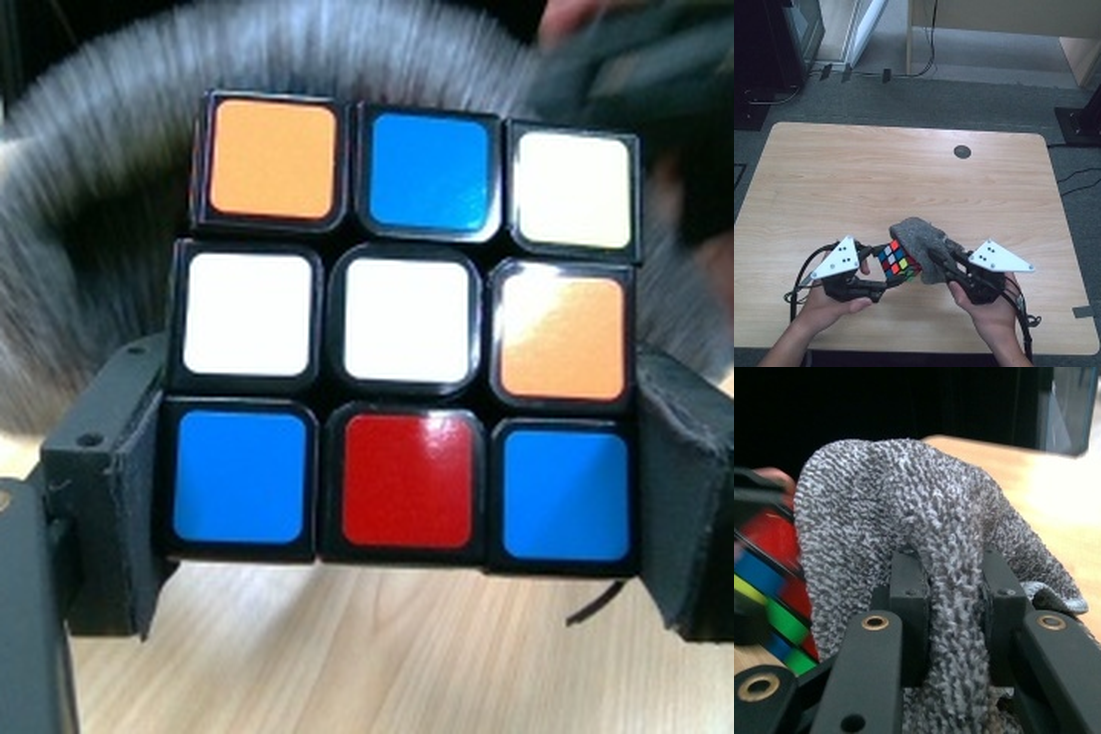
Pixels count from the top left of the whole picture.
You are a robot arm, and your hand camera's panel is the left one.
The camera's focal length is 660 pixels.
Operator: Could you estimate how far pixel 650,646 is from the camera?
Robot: 23.3cm.
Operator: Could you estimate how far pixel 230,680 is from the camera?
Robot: 19.8cm.
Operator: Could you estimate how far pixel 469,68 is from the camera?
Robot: 13.3cm.
